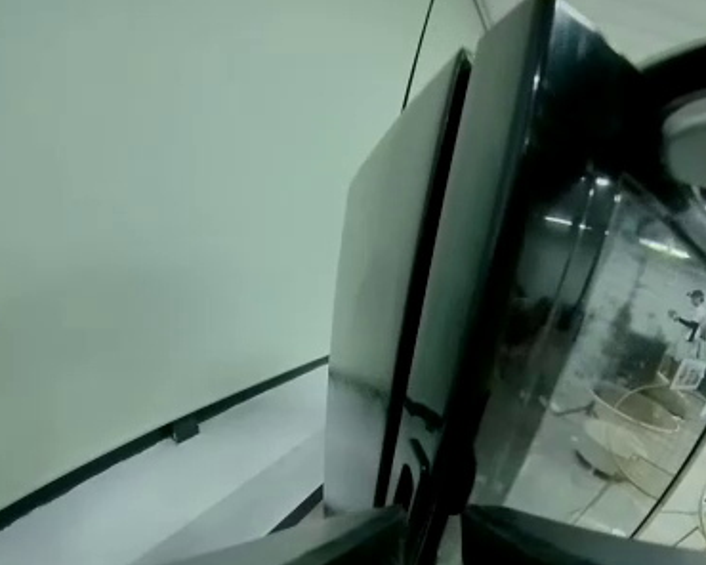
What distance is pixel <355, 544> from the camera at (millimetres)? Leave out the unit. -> 54
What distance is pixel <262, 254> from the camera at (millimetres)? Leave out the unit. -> 827
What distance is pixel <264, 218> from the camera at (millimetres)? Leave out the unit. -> 813
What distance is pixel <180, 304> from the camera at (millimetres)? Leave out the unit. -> 652
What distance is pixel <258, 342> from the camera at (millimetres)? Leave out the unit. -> 860
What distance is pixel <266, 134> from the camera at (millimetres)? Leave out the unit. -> 758
